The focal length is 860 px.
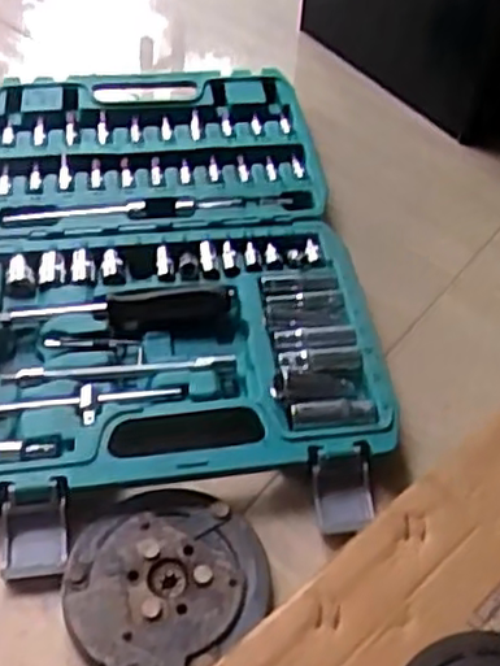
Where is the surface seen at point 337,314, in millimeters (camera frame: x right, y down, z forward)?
(56, -12, 554)

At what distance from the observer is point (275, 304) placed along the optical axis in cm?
56.2

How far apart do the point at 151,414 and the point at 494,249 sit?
0.970ft

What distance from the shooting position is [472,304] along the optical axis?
605mm

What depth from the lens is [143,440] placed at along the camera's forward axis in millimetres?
489

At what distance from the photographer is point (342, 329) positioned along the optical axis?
54.4cm

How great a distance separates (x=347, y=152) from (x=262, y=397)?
28.7 centimetres

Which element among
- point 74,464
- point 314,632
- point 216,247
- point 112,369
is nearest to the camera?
point 314,632

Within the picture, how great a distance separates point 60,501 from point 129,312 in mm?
137

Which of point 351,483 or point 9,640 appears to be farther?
point 351,483

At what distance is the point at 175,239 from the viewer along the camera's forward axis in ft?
1.94

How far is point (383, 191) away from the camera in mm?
671

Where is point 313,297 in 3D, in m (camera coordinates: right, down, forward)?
(0.042, -0.023, 0.566)

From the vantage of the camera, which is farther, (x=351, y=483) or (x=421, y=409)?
(x=421, y=409)

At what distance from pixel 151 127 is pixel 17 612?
383 millimetres

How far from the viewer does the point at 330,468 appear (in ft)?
1.61

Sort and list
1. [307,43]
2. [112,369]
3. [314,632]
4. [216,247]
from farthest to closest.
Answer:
[307,43]
[216,247]
[112,369]
[314,632]

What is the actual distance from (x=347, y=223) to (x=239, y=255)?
0.11 meters

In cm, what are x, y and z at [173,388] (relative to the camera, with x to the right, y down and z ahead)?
(-4.5, 3.2, 51.8)

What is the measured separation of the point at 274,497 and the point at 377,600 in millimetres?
84

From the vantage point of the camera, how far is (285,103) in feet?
2.35

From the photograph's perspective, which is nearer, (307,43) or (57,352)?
(57,352)

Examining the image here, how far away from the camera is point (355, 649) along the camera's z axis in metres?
0.43
